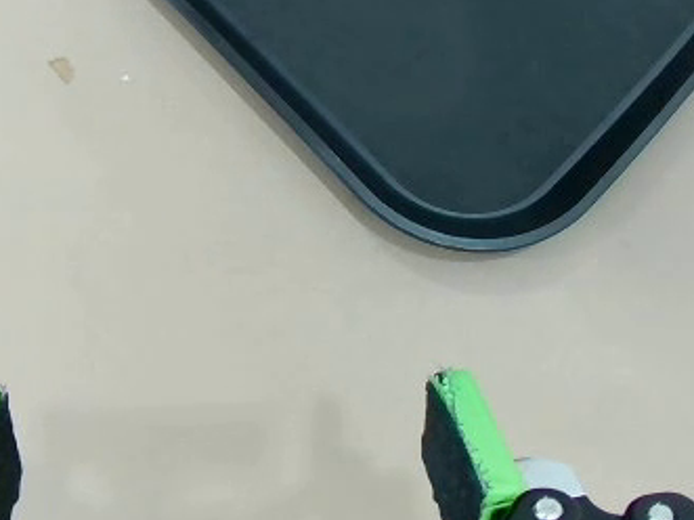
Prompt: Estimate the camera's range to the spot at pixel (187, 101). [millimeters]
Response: It's 270 mm away.

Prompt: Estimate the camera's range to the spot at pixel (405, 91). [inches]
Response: That's 10.8 in.

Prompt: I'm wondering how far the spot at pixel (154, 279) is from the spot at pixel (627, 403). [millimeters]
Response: Looks like 177 mm.

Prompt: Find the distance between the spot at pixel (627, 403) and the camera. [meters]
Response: It's about 0.266 m away.

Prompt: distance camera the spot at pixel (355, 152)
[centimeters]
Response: Maybe 26.8 cm.

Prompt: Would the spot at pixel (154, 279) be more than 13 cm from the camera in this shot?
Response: Yes

